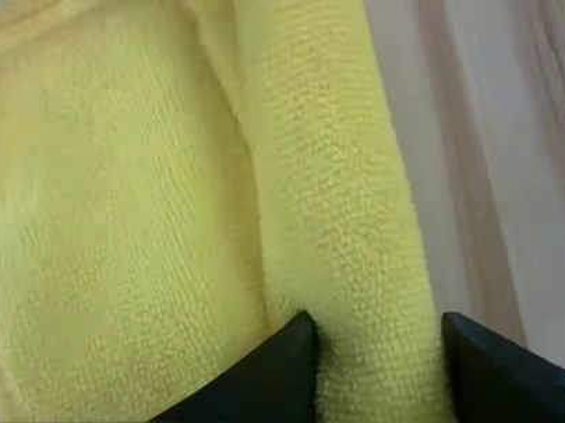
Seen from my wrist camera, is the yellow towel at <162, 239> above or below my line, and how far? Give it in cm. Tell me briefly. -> 1.8 centimeters up.
